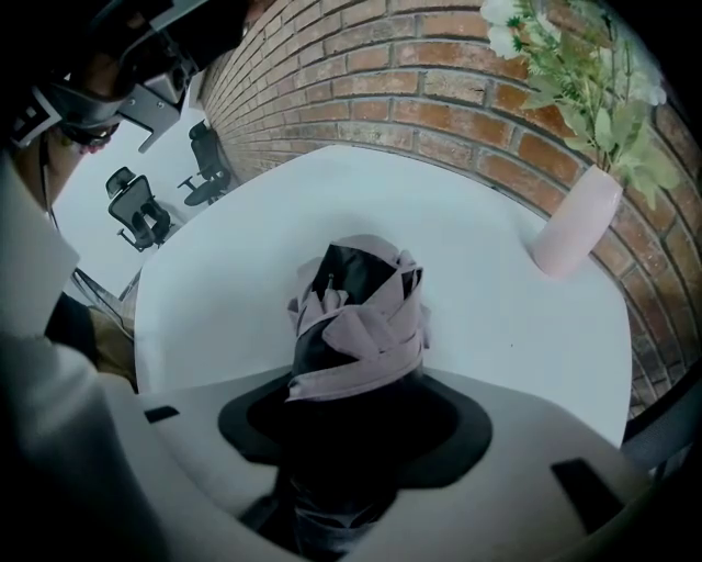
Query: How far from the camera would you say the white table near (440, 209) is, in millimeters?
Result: 196
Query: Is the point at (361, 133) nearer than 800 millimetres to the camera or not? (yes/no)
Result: Yes.
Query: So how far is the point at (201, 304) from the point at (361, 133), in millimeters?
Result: 478
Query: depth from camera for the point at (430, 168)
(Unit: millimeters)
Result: 269
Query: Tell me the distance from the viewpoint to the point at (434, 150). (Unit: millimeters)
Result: 256
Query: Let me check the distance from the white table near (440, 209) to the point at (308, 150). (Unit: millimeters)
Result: 562
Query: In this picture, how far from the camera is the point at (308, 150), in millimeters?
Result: 503
